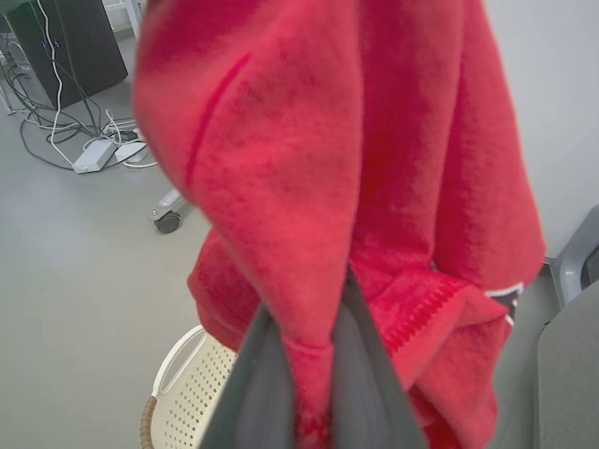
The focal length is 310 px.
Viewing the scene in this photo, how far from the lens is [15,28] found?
1.206 meters

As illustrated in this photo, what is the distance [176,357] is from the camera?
1.391 feet

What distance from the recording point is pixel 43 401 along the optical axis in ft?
1.776

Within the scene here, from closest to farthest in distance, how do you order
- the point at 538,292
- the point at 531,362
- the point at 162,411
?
the point at 162,411
the point at 531,362
the point at 538,292

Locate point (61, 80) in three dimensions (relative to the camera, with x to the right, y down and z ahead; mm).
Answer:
(-1115, -674, 1431)

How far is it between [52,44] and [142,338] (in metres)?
1.469

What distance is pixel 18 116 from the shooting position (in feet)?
4.988

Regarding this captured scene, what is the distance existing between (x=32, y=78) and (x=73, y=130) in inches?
12.63

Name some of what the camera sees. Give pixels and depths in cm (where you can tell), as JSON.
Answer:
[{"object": "basket", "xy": [187, 387], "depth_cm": 45.2}, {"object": "cloth", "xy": [506, 296]}]

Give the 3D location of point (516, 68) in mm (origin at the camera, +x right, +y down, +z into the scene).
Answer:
(330, -238, 433)

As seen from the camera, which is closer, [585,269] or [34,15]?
[585,269]

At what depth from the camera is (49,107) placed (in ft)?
4.834

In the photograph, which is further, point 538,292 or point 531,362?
point 538,292

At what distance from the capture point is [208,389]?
0.498 metres

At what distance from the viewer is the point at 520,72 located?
0.433m

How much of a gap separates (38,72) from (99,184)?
0.783 m

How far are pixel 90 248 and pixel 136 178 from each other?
324 millimetres

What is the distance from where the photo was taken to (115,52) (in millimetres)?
1747
